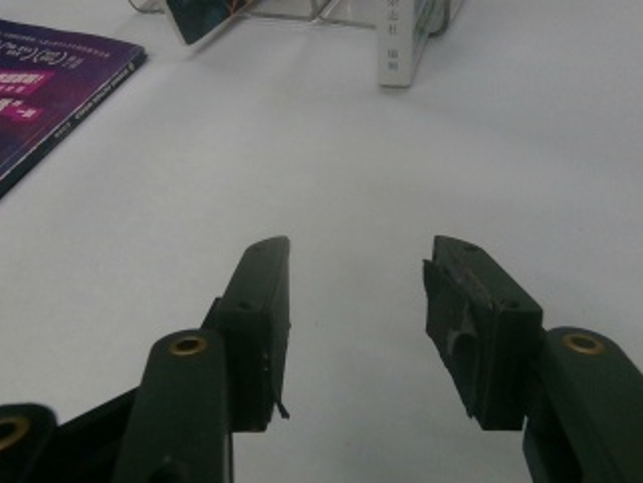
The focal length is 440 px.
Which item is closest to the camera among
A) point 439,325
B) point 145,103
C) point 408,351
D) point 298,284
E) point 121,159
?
point 439,325

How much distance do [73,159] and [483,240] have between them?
217mm

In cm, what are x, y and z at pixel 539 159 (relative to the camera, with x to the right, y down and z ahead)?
(9.1, -3.4, 18.2)

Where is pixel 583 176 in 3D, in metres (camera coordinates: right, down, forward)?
(0.105, -0.026, 0.174)

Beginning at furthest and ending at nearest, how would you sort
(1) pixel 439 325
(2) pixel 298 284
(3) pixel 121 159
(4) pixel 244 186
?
(3) pixel 121 159
(4) pixel 244 186
(2) pixel 298 284
(1) pixel 439 325

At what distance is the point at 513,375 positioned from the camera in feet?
0.235

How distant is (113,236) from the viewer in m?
0.203

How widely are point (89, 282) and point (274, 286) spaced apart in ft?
0.465

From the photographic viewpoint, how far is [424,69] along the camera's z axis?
0.229 meters

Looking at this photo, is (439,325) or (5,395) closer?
(439,325)

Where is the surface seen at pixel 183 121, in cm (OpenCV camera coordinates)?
(-7.6, -6.6, 24.2)

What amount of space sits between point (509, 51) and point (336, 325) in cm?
17.1

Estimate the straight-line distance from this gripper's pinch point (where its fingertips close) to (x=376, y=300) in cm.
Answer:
5.1

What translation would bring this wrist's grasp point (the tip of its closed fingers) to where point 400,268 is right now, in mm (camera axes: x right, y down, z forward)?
(21, 1, 54)

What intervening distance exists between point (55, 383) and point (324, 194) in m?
0.131

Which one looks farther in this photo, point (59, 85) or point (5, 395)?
point (59, 85)

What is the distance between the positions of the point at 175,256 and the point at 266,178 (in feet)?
0.179

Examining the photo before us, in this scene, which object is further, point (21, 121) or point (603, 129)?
point (21, 121)

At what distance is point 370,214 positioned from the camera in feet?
0.600

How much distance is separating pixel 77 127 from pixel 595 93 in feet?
0.905

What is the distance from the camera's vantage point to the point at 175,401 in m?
0.058

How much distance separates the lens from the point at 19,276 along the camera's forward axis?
199 mm

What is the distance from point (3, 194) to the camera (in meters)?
0.231

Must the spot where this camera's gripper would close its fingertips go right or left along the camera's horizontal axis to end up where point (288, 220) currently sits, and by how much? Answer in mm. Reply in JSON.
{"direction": "left", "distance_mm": 23}

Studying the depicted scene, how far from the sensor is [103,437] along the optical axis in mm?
63

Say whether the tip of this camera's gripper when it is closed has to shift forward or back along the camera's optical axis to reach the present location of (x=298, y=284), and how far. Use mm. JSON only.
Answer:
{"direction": "forward", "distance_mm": 58}

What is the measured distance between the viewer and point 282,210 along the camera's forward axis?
19.3 cm
